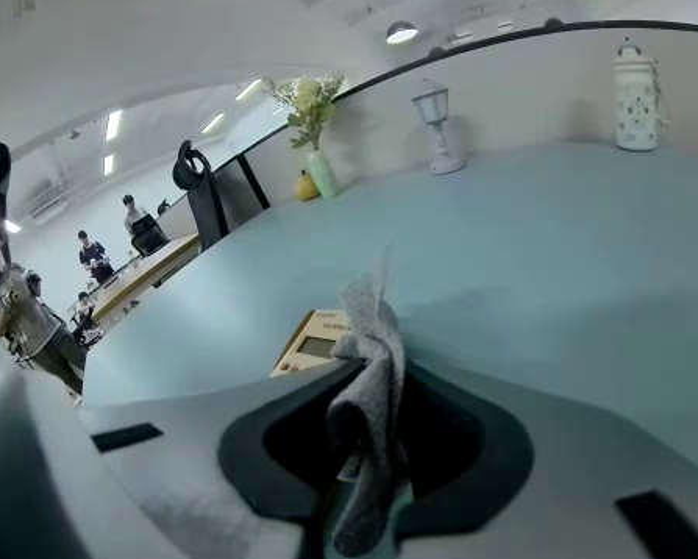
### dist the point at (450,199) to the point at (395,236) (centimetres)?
Around 11.3 centimetres

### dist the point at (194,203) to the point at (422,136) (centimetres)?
Around 104.1 centimetres

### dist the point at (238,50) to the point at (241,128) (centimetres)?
Around 310.6 centimetres

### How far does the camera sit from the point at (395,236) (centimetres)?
Around 28.5 centimetres

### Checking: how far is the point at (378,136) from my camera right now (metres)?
Around 0.541 metres

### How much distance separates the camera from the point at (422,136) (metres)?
Around 0.485 metres

